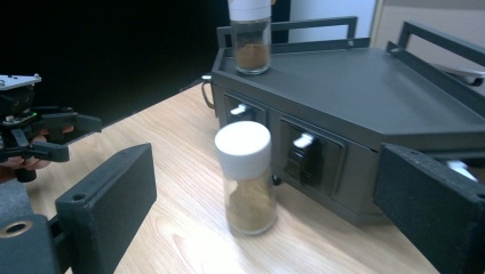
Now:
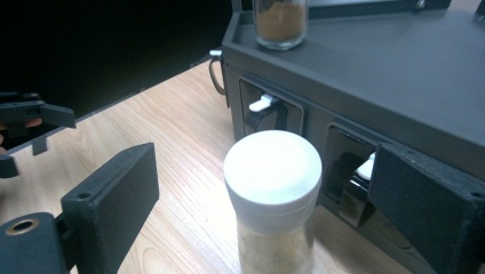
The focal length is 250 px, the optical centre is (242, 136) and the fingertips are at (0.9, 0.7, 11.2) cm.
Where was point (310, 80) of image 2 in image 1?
[271, 90]
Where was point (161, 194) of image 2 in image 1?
[167, 183]
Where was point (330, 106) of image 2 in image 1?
[281, 108]
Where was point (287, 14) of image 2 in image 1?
[255, 51]
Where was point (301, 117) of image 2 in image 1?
[264, 116]
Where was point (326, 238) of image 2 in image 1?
[286, 202]
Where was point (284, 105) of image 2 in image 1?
[255, 111]
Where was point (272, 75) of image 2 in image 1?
[246, 91]
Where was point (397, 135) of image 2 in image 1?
[320, 123]
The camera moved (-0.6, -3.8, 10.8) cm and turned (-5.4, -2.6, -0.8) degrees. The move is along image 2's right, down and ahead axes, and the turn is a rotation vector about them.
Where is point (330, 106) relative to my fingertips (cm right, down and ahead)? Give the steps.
Same point in image 1: (281, 108)
Lens distortion: small
Corrected for the turn = (281, 108) rotated by (5.4, 2.6, 0.8) degrees = (294, 84)
Parallax in x = 294 − 330 = -36 px
Pixels from centre = 294 − 242 = 52 px
Depth = (focal length × move right − pixels from centre × move ahead) / parallax = (250 × (-0.6) − 52 × 10.8) / (-36) = (-150 − 561.6) / (-36) = -711.6 / (-36) = 19.8 cm
Right of the camera = (x − centre x) × depth / focal length = (330 − 242) × 19.8 / 250 = 7.0 cm
Down from the camera = (y − centre y) × depth / focal length = (106 − 136) × 19.8 / 250 = -2.4 cm
Offset = (right, down, depth) − fingertips = (7.0, -2.4, 19.8) − (0.9, 0.7, 11.2) = (6.1, -3.1, 8.6) cm
Between the fingers? no
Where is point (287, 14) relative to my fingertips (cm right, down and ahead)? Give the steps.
Same point in image 1: (255, 51)
Lens distortion: small, but the shift is too small to rely on once the turn is undone
Depth ≈ 24.3 cm
Right of the camera ≈ 4.5 cm
Down from the camera ≈ -12.1 cm
Offset = (right, down, depth) − fingertips = (4.5, -12.1, 24.3) − (0.9, 0.7, 11.2) = (3.6, -12.8, 13.1) cm
Between the fingers? no
